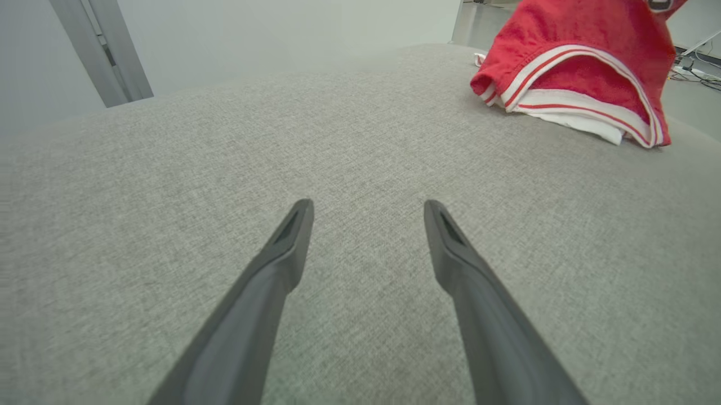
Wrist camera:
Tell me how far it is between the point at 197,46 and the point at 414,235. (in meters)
I get 0.553 m.
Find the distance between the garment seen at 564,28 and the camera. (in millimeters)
248 mm or so.
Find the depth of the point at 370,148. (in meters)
The point at 370,148 sits about 0.188 m away.
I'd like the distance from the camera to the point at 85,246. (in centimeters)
Somewhere near 11.6 cm.
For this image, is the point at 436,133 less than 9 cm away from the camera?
No.
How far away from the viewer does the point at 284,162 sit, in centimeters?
17.0 cm.
